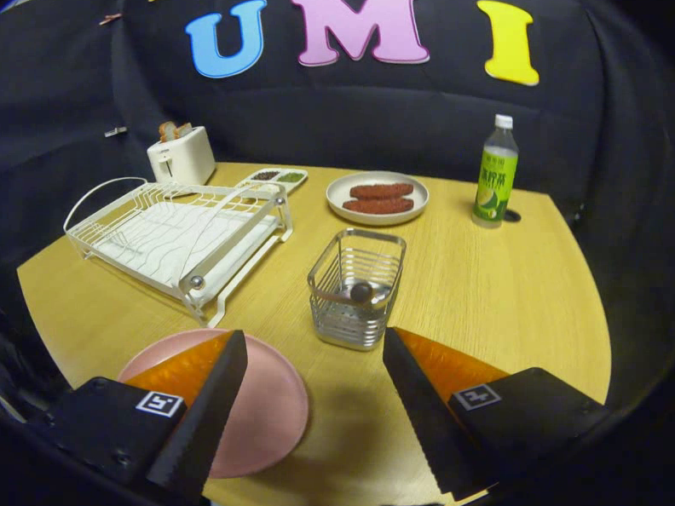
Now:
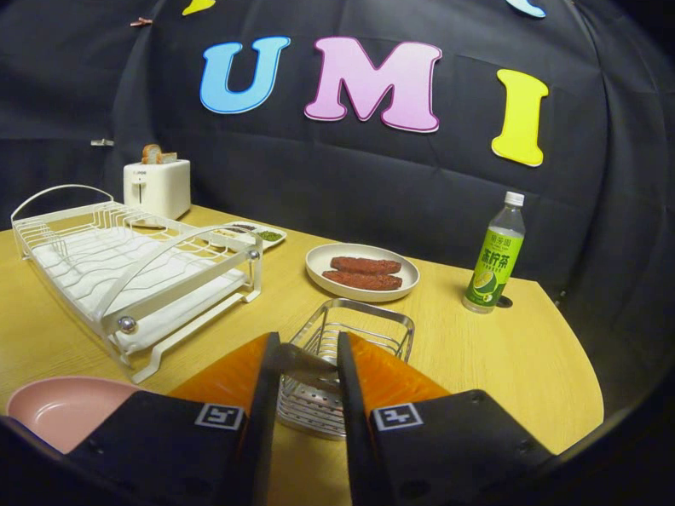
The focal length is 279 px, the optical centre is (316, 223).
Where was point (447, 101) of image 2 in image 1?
[433, 33]
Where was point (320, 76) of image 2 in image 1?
[305, 27]
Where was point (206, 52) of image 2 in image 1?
[187, 27]
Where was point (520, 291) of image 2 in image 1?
[530, 205]
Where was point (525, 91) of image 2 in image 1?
[509, 19]
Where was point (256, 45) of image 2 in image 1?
[234, 12]
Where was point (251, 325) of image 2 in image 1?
[290, 261]
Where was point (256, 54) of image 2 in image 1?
[237, 20]
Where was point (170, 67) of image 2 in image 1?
[156, 48]
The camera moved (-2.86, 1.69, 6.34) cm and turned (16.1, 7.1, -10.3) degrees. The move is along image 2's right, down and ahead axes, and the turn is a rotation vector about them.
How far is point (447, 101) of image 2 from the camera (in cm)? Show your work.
Match in image 1: (433, 33)
Lens distortion: too large to triangulate
Depth ≈ 55.7 cm
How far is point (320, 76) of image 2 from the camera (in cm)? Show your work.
Match in image 1: (305, 27)
Lens distortion: too large to triangulate
Depth ≈ 62.2 cm
